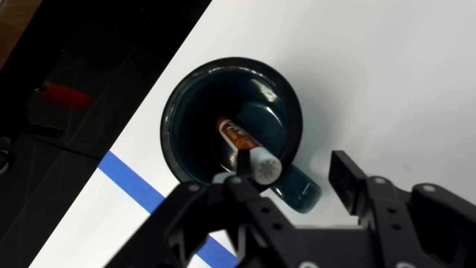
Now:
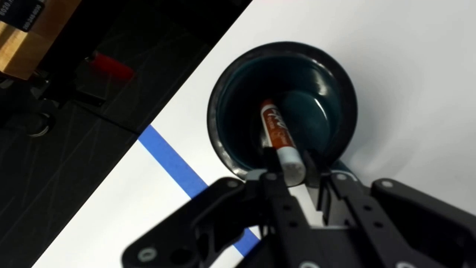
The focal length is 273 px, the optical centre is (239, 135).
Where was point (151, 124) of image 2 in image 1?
[110, 149]
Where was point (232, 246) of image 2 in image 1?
[205, 264]
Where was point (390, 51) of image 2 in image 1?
[332, 56]
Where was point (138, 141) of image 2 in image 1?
[98, 168]
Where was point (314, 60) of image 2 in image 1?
[256, 72]
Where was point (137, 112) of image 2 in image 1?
[103, 138]
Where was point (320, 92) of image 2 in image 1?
[270, 101]
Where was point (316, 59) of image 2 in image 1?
[258, 71]
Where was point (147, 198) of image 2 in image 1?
[112, 228]
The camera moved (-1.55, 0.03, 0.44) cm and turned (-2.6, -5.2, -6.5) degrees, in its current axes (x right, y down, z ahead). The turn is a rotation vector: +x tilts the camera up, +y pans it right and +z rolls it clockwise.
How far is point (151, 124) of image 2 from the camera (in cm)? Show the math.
In image 1: (110, 149)
Lens distortion: small
With the camera's turn undone = (110, 149) rotated by (2.6, 5.2, 6.5) degrees = (139, 124)
Shift in x = 139 − 151 = -12 px
Pixels from centre = 139 − 239 = -100 px
Depth = (focal length × move right − pixels from centre × move ahead) ÷ shift = (273 × (-1.55) − (-100) × 0.44) ÷ (-12) = (-423.15 − (-44)) ÷ (-12) = -379.15 ÷ (-12) = 31.6 cm
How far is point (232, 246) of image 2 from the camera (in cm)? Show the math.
In image 1: (205, 264)
Lens distortion: small
With the camera's turn undone = (205, 264) rotated by (2.6, 5.2, 6.5) degrees = (217, 245)
Shift in x = 217 − 232 = -15 px
Pixels from centre = 217 − 239 = -22 px
Depth = (focal length × move right − pixels from centre × move ahead) ÷ shift = (273 × (-1.55) − (-22) × 0.44) ÷ (-15) = (-423.15 − (-9.68)) ÷ (-15) = -413.47 ÷ (-15) = 27.6 cm
